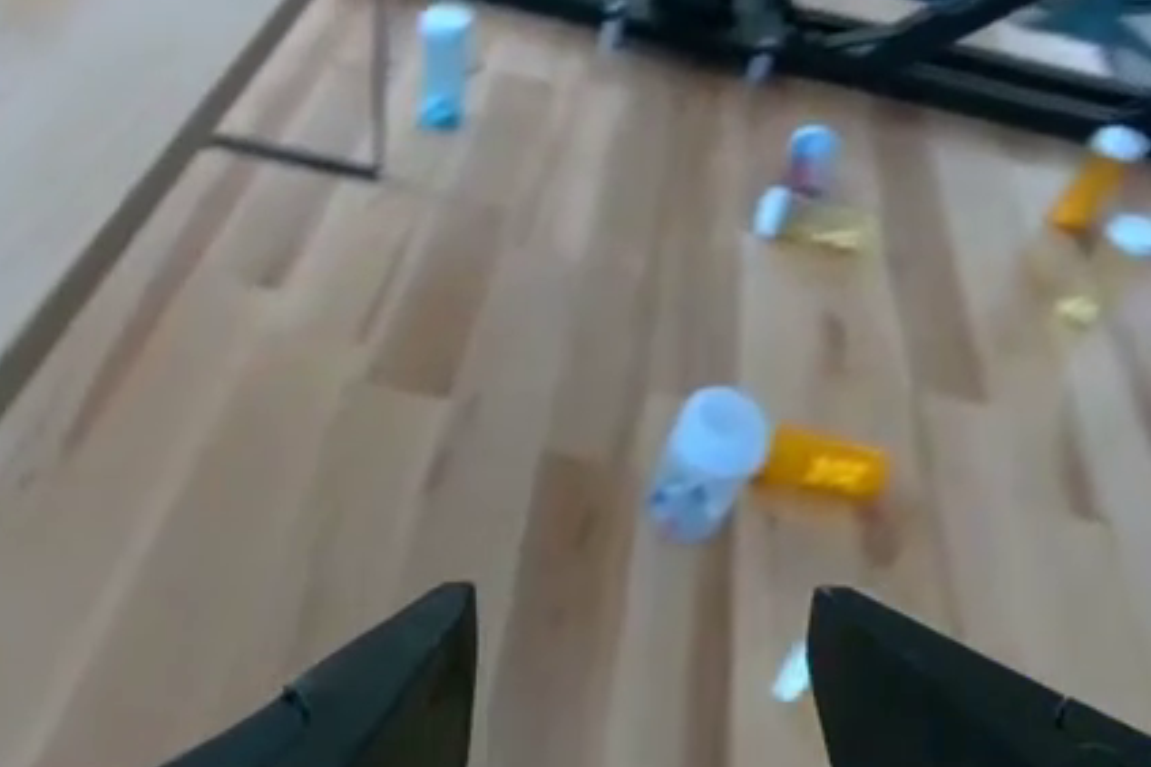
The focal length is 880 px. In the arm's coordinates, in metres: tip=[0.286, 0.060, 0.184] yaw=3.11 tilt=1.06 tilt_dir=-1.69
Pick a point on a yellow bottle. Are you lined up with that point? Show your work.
Yellow bottle: at (820, 463)
Going straight down, the gripper lands: below the picture
Offset right in the picture ≈ 0.124 m
Offset up in the picture ≈ 0.199 m
Picture right, in the arm's axes = (cos(yaw), sin(yaw)) = (cos(3.11), sin(3.11)) = (-1.000, 0.032)
Picture up, in the arm's axes = (-sin(yaw), cos(yaw)) = (-0.032, -1.000)
Move = offset right × picture right + offset up × picture up = 0.124 × (-1.000, 0.032) + 0.199 × (-0.032, -1.000) = (-0.130, -0.195) m
Goal = tip + move = (0.286, 0.060) + (-0.130, -0.195) = (0.156, -0.135) m
Distance to move = √((-0.130)² + (-0.195)²) = 0.234 m
Lined up (within 0.02 m)? 0.234 ≥ 0.02, so no
